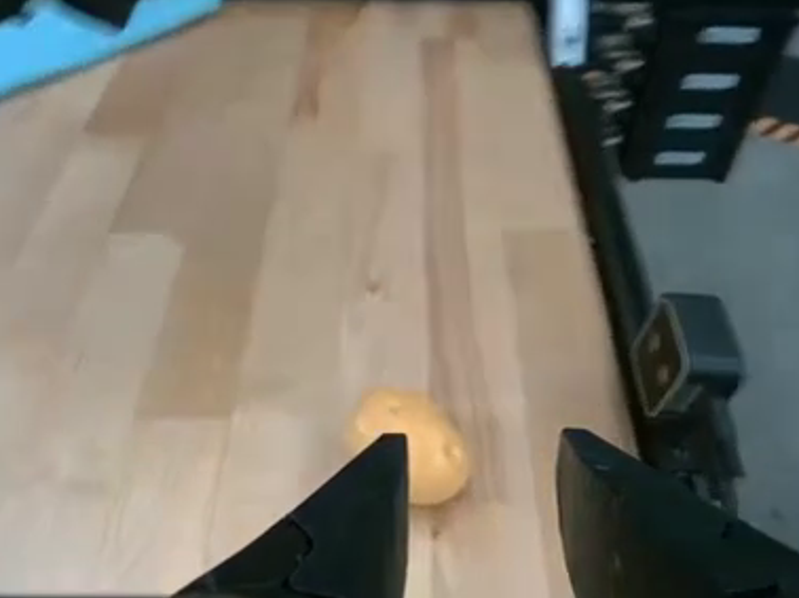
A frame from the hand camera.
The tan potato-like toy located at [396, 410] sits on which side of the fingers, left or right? Left.
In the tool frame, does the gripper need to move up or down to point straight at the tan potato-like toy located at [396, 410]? Down.
